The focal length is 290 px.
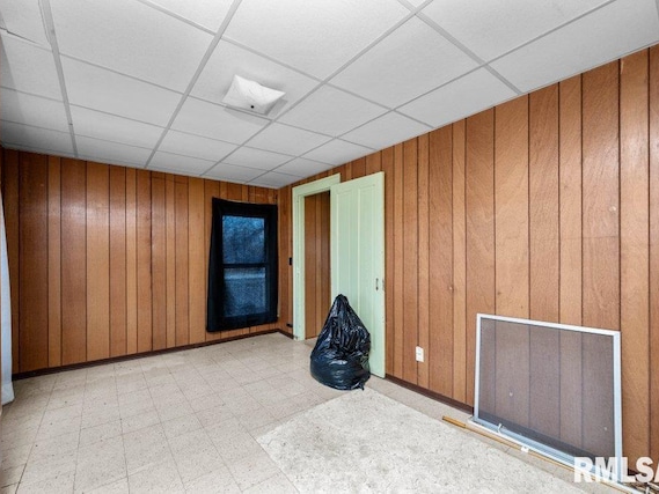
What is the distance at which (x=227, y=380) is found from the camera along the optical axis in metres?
3.13

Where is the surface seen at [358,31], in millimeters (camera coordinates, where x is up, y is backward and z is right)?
(1093, -1505, 141)

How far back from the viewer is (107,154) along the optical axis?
10.4 ft

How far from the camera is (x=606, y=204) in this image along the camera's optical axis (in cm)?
193

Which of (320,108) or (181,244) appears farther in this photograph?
(181,244)

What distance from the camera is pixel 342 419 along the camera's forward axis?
7.92ft

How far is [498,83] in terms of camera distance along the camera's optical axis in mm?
2050

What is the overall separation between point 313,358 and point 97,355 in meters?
2.67

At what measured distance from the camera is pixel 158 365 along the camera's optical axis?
11.5ft

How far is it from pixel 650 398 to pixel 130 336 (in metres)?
4.78

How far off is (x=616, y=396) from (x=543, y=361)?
1.22 ft

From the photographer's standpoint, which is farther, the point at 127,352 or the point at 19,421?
the point at 127,352

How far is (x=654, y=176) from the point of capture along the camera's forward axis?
5.81 ft

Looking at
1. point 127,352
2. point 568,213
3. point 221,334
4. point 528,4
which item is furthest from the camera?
point 221,334

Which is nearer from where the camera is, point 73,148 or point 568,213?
point 568,213

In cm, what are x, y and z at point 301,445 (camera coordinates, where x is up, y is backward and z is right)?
(-139, -206, -20)

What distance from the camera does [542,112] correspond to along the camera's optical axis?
2.17m

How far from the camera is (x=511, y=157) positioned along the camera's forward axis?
2323mm

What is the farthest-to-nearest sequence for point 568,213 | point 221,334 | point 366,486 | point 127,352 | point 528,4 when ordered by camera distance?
1. point 221,334
2. point 127,352
3. point 568,213
4. point 366,486
5. point 528,4

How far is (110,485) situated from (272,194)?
13.3ft

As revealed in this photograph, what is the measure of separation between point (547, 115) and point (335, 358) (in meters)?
2.66

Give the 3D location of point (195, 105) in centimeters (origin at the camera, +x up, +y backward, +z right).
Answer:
(107, -218, -102)

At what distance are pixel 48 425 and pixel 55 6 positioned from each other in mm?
2870
